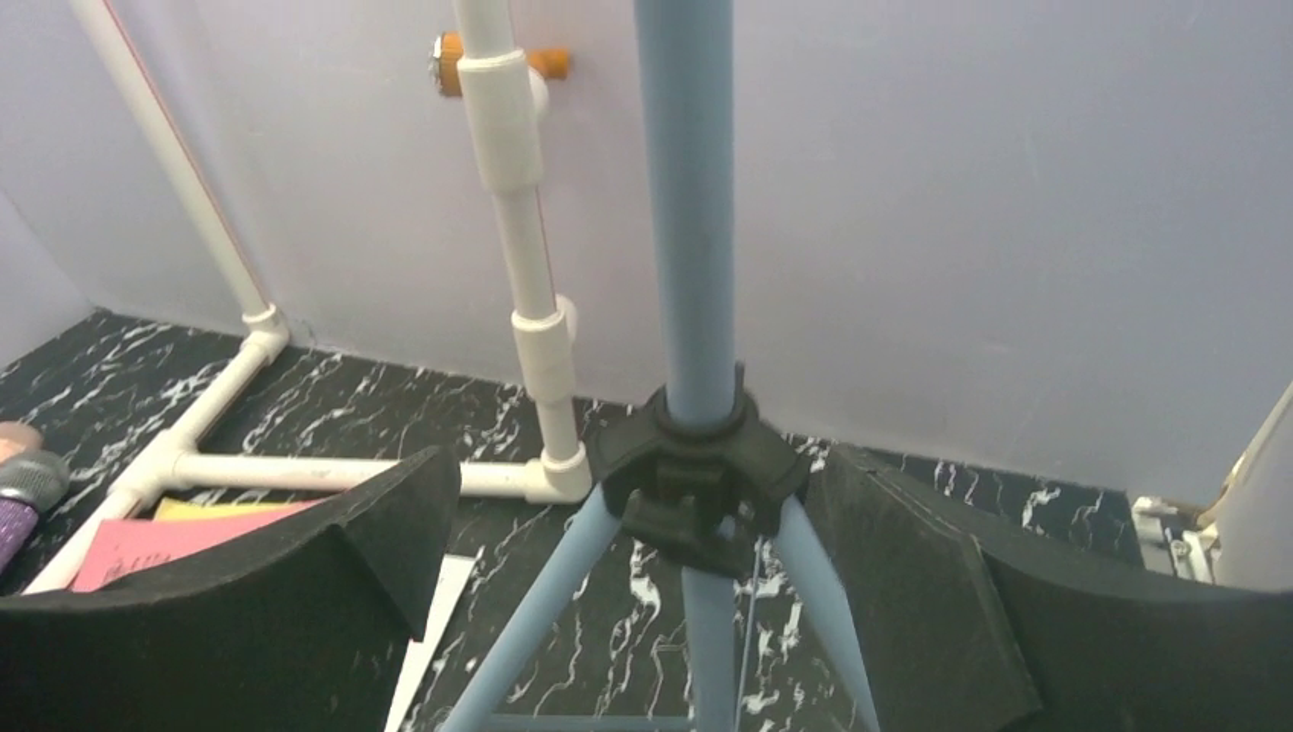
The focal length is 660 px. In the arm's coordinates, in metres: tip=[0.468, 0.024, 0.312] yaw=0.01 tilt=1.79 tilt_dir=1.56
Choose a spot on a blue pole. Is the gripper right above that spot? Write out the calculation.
Blue pole: pixel (694, 229)
Spot straight below the gripper: (649, 551)
Gap right in the picture ~ 0.015 m
Gap up in the picture ~ 0.029 m
Picture right, in the arm's axes = (cos(yaw), sin(yaw)) = (cos(0.01), sin(0.01)) = (1.000, 0.010)
Picture up, in the arm's axes = (-sin(yaw), cos(yaw)) = (-0.010, 1.000)
Move = gap right * picture right + gap up * picture up = 0.015 * (1.000, 0.010) + 0.029 * (-0.010, 1.000) = (0.015, 0.029) m
Target = tip + move = (0.468, 0.024) + (0.015, 0.029) = (0.483, 0.053) m
Length of the move = sqrt(0.015**2 + 0.029**2) = 0.033 m
Lined up (within 0.02 m)? 0.033 >= 0.02, so no
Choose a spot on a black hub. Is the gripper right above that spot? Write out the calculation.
Black hub: pixel (699, 481)
Spot straight below the gripper: (649, 551)
Gap right in the picture ~ 0.014 m
Gap up in the picture ~ 0.017 m
Picture right, in the arm's axes = (cos(yaw), sin(yaw)) = (cos(0.01), sin(0.01)) = (1.000, 0.010)
Picture up, in the arm's axes = (-sin(yaw), cos(yaw)) = (-0.010, 1.000)
Move = gap right * picture right + gap up * picture up = 0.014 * (1.000, 0.010) + 0.017 * (-0.010, 1.000) = (0.014, 0.017) m
Target = tip + move = (0.468, 0.024) + (0.014, 0.017) = (0.482, 0.041) m
Length of the move = sqrt(0.014**2 + 0.017**2) = 0.022 m
Lined up (within 0.02 m)? 0.022 >= 0.02, so no
